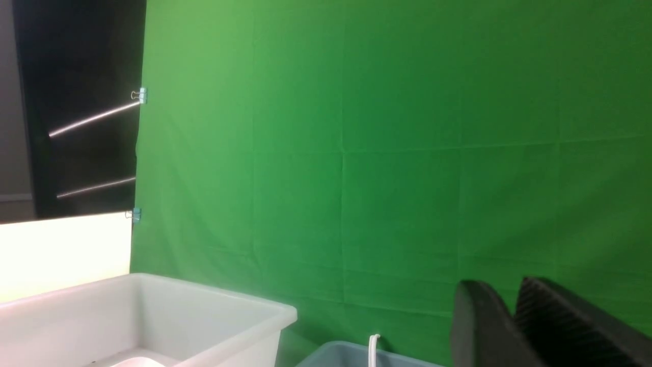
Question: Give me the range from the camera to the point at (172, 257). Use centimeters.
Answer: 95.5 centimeters

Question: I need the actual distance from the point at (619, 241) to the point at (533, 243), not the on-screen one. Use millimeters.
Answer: 104 millimeters

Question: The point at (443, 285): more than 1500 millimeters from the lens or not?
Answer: nope

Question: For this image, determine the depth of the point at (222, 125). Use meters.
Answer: 0.892 meters

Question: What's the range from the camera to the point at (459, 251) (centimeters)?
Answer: 69.7 centimeters

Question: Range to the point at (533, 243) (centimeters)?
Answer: 65.2 centimeters

